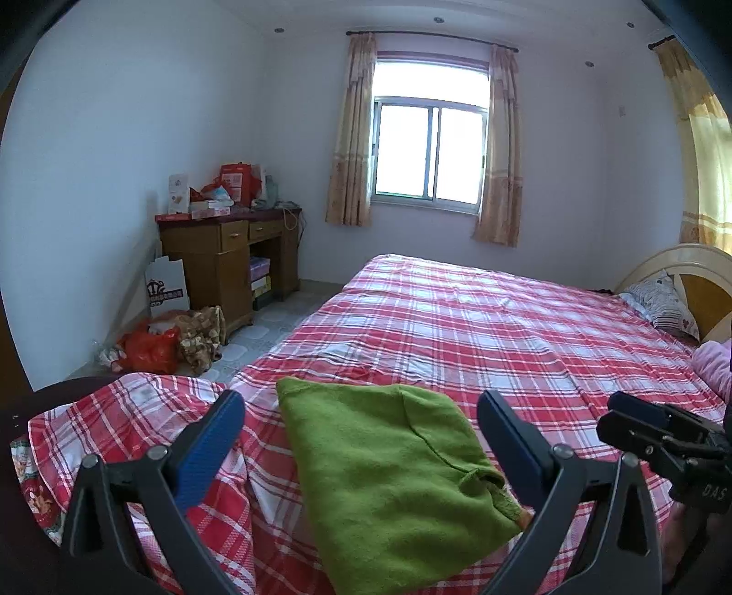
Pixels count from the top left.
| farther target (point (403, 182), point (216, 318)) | Point (403, 182) |
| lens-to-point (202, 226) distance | 1.35 meters |
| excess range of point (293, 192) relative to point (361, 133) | 0.36 meters |
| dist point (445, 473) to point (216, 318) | 1.46 meters |
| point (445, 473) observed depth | 0.24 meters |
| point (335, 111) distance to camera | 1.96 meters |
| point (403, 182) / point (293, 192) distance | 0.96 meters |
